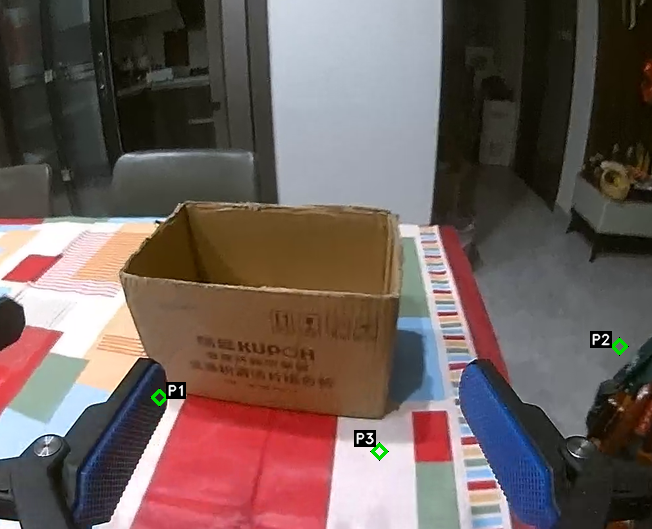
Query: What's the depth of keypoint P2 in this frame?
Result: 1.363 m.
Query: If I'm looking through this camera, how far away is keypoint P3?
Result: 0.335 m.
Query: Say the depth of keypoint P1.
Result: 0.111 m.
